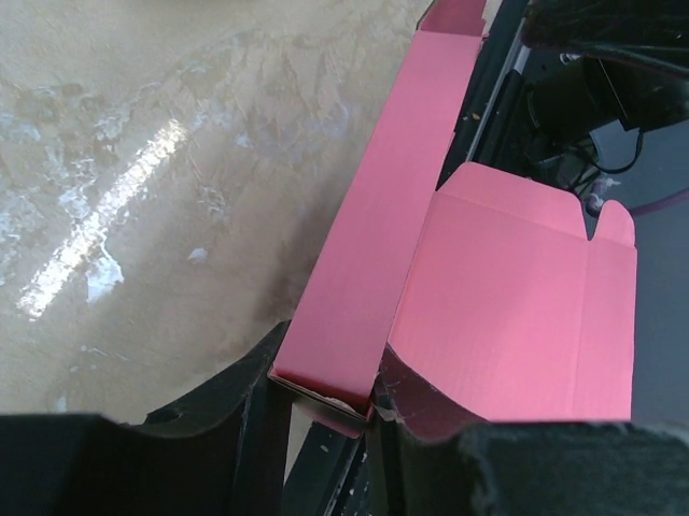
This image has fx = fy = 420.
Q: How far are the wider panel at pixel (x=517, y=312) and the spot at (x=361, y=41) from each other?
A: The Euclidean distance from the wider panel at pixel (x=517, y=312) to the spot at (x=361, y=41) measures 24.3 cm.
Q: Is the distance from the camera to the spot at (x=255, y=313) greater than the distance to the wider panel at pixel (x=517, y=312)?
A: Yes.
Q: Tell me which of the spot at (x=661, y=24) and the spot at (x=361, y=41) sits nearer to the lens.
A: Of the spot at (x=361, y=41) and the spot at (x=661, y=24), the one nearer the lens is the spot at (x=661, y=24).
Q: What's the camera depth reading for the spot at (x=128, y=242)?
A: The camera sees the spot at (x=128, y=242) at a depth of 21.8 cm.
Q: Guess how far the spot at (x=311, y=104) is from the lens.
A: The distance from the camera to the spot at (x=311, y=104) is 28.7 cm.
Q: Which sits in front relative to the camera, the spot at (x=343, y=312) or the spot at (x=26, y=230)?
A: Of the spot at (x=343, y=312) and the spot at (x=26, y=230), the camera is closer to the spot at (x=343, y=312).
